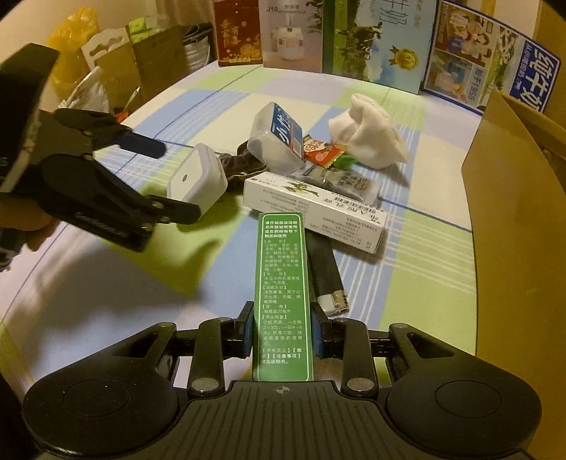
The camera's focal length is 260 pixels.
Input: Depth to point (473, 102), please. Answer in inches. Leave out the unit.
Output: 14.4
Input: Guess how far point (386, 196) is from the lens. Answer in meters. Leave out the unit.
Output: 0.243
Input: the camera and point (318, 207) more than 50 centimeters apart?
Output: no
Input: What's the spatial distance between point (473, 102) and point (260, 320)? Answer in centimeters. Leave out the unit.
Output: 56.9
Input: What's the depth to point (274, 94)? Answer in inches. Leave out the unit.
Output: 15.3
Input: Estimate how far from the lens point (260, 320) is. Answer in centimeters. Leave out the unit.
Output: 11.3
